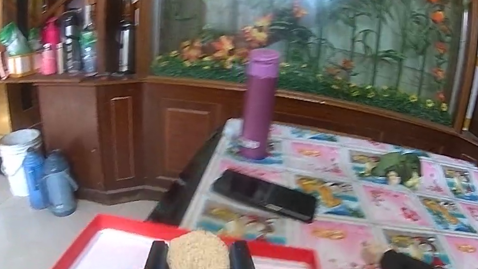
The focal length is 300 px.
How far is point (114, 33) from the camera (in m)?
1.471
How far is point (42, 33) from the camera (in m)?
1.652
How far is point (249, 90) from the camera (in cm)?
56.2
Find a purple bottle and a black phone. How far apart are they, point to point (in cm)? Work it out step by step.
Purple bottle: pixel (262, 70), depth ≈ 52.8 cm
Black phone: pixel (254, 191), depth ≈ 46.9 cm
Difference across the image ≈ 22.6 cm
Depth difference = 52.8 − 46.9 = 5.9 cm
Distance = √(difference across the image² + depth difference²) = √(22.6² + 5.9²) = 23.4 cm
